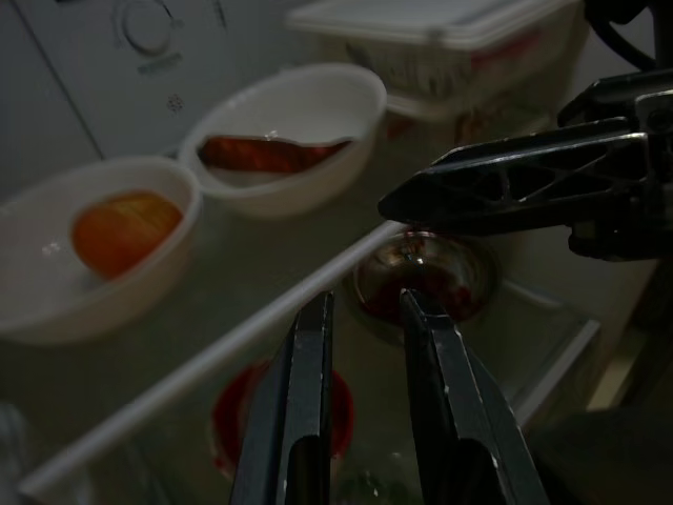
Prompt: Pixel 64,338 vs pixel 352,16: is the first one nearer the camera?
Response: yes

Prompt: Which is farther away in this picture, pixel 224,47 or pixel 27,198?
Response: pixel 224,47

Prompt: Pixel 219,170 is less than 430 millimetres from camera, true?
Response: yes

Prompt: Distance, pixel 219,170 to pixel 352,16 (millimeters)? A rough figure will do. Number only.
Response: 159

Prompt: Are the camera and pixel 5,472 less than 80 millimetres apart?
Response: no

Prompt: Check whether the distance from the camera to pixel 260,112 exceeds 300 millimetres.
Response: yes

